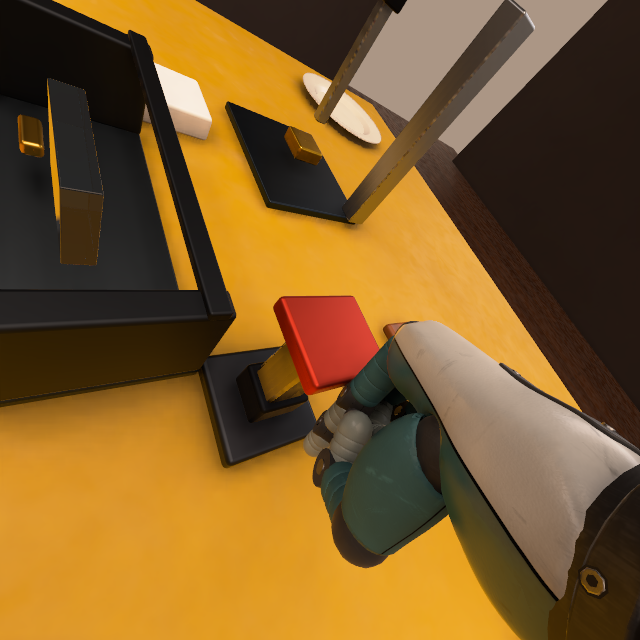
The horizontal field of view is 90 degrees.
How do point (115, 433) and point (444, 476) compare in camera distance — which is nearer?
point (444, 476)

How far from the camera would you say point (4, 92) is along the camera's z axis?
25.6cm

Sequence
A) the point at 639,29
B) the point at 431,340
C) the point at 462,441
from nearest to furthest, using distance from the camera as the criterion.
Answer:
the point at 462,441, the point at 431,340, the point at 639,29

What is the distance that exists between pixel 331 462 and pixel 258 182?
36.4cm

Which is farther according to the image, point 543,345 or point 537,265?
point 537,265

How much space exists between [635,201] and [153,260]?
507.3 centimetres

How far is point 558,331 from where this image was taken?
3.487 metres

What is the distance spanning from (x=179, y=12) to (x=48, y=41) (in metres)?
0.444

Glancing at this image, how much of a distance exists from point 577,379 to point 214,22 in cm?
376.2

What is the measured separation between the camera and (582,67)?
150.17 inches

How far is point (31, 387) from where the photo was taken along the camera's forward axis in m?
0.163

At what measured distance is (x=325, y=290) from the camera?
0.375m

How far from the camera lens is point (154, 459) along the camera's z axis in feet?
0.646

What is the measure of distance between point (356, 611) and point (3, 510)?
21.6 centimetres

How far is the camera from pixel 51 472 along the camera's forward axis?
16.9 centimetres

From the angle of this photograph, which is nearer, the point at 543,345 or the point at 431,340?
the point at 431,340

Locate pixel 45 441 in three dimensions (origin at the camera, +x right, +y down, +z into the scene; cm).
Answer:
(-15.0, 6.6, 17.4)

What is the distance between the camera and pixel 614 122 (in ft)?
11.916

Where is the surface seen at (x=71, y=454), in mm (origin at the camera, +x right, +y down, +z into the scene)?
(-138, 75, 177)

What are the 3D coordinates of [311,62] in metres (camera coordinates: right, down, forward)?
(-0.081, -2.450, 3.022)

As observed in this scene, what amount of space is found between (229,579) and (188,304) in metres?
0.163

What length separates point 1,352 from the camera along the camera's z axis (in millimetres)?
129

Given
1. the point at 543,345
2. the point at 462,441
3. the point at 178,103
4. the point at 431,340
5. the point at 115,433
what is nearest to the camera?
the point at 462,441
